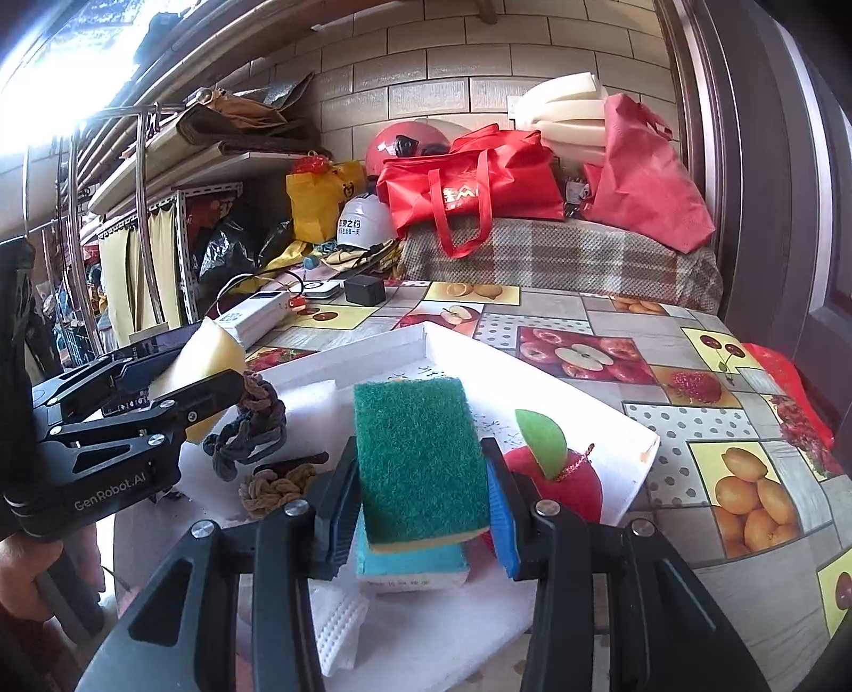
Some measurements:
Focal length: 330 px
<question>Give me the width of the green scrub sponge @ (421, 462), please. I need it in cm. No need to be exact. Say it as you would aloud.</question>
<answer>four centimetres</answer>
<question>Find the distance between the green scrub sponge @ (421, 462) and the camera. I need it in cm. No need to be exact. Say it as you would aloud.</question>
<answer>ten centimetres</answer>
